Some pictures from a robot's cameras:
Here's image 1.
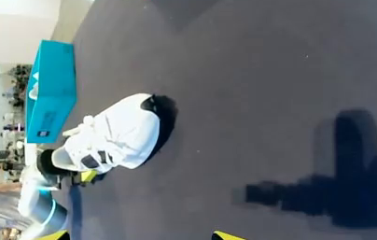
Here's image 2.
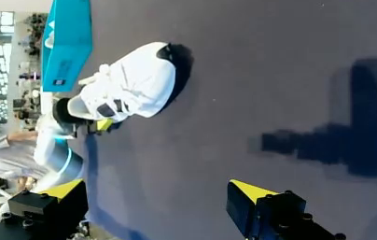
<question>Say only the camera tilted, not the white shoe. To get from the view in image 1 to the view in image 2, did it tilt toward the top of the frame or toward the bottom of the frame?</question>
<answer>toward the bottom of the frame</answer>
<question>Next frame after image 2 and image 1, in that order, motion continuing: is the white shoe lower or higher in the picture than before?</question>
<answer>lower</answer>
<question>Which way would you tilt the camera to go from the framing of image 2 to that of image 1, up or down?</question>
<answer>up</answer>
